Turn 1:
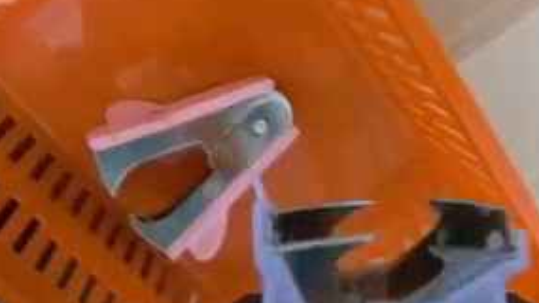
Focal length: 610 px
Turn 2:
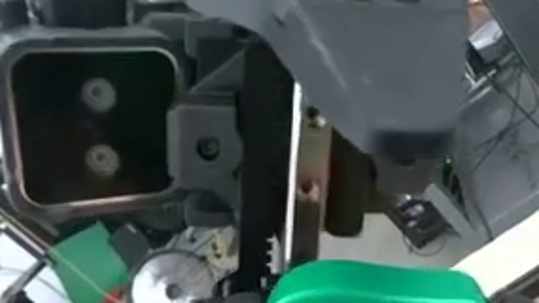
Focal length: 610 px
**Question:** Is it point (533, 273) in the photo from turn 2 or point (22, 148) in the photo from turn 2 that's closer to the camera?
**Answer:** Point (22, 148) in the photo from turn 2, it seems.

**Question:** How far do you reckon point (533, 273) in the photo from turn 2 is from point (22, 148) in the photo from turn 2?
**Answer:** About 21.7 in apart.

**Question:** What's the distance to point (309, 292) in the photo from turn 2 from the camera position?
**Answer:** Maybe 3.5 in.

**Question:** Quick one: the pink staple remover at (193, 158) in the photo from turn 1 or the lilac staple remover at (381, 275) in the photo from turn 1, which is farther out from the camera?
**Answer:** The pink staple remover is the farther one.

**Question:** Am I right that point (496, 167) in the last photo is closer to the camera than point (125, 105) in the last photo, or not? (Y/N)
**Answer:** N.

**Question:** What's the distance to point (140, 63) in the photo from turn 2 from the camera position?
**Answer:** Its depth is about 6.4 in.

